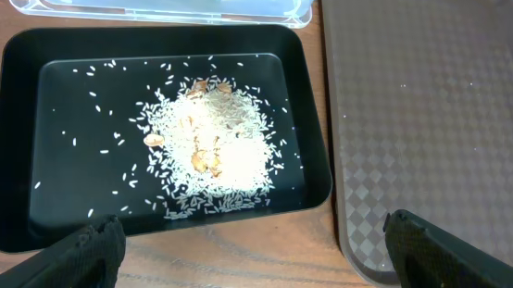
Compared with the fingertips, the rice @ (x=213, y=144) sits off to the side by four centimetres left.
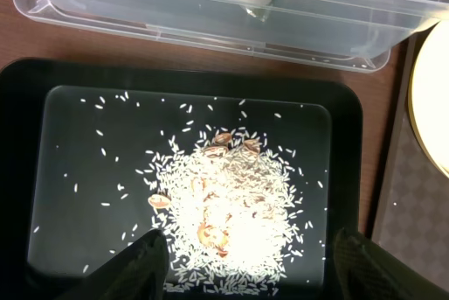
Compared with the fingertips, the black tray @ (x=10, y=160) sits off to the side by eighteen centimetres left.
